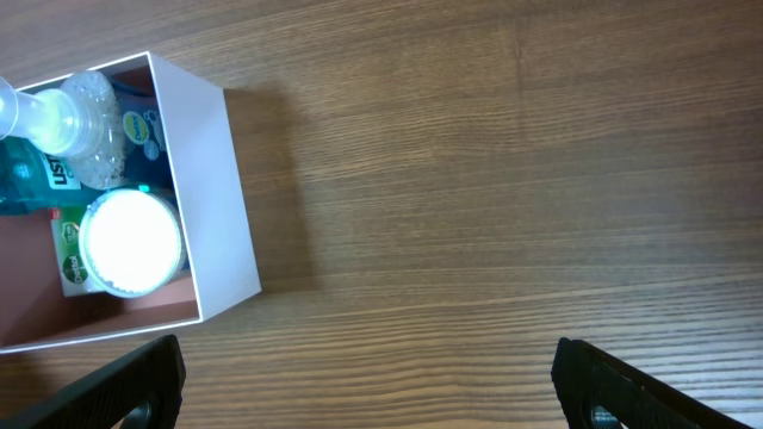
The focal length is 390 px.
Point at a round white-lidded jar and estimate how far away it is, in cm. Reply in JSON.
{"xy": [131, 231], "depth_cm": 28.3}
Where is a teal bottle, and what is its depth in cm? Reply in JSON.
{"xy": [41, 185], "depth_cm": 26.2}
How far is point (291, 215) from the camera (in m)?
0.35
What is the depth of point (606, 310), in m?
0.31
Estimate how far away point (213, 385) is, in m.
0.37
